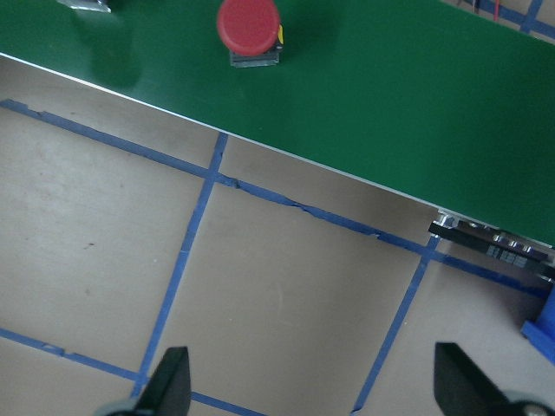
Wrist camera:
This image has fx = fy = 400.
Prompt: What's the camera depth reading for pixel (x=101, y=15)? Report lengths in millimeters.
Response: 311 mm

Prompt: Which sits closer to the camera, pixel (x=182, y=394) or pixel (x=72, y=272), in this frame?
Response: pixel (x=182, y=394)

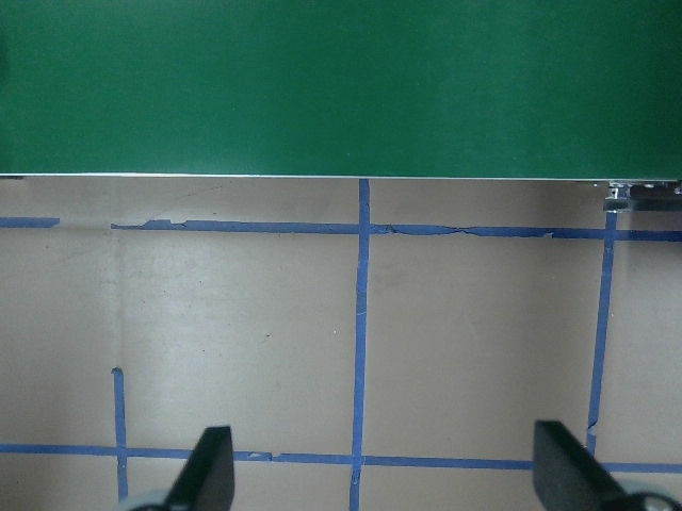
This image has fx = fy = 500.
Prompt: What's the camera depth reading for pixel (x=661, y=80)? Report lengths in millimeters.
Response: 391 mm

Prompt: Which sits closer to the camera, pixel (x=179, y=329) or pixel (x=256, y=149), in this frame?
Response: pixel (x=256, y=149)

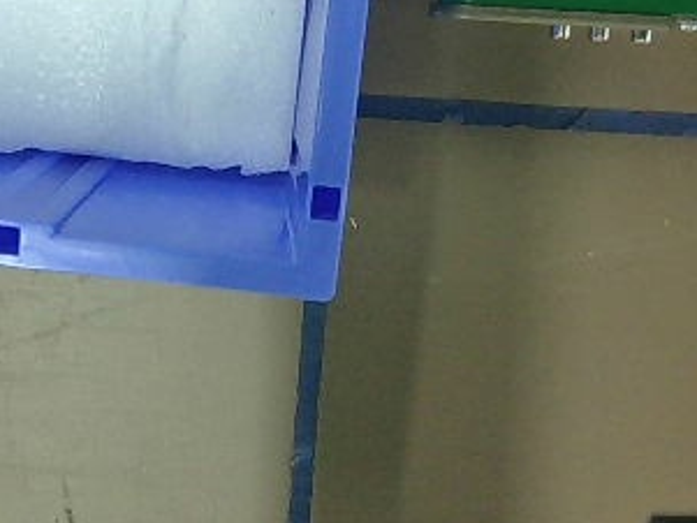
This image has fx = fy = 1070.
Prompt: What's the camera depth reading for pixel (x=28, y=121)? Report lengths in millimeters.
Response: 406 mm

Prompt: Which sits closer to the camera, pixel (x=149, y=378) or pixel (x=98, y=241), in this frame?
Response: pixel (x=98, y=241)

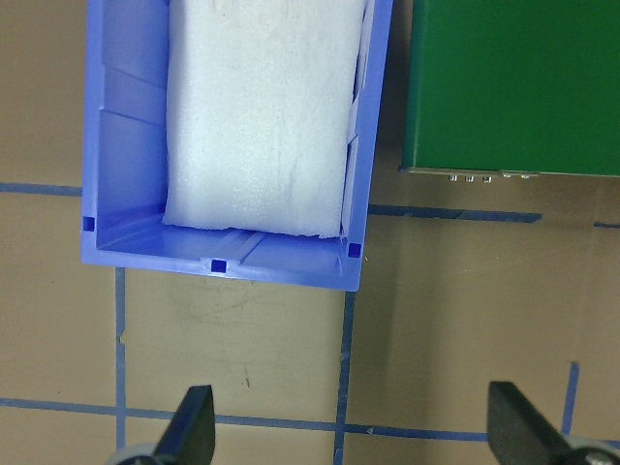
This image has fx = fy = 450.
Prompt: What's the camera depth reading for pixel (x=567, y=161)? Report lengths in millimeters.
Response: 366 mm

Prompt: Which sits closer to the camera, pixel (x=106, y=17) or pixel (x=402, y=439), in this frame?
Response: pixel (x=106, y=17)

